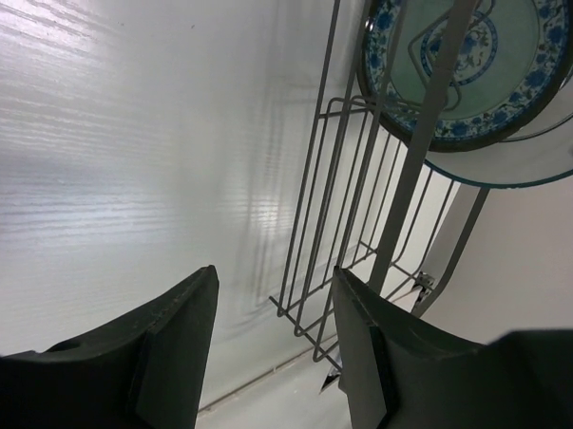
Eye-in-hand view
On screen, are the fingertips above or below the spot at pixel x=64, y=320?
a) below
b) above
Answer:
b)
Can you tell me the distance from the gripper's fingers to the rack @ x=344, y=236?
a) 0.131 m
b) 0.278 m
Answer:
b)
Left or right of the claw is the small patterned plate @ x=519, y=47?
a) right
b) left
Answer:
a)
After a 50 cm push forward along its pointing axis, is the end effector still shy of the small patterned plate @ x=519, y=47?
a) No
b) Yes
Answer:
a)
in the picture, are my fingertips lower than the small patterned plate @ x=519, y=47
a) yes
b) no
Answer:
a)
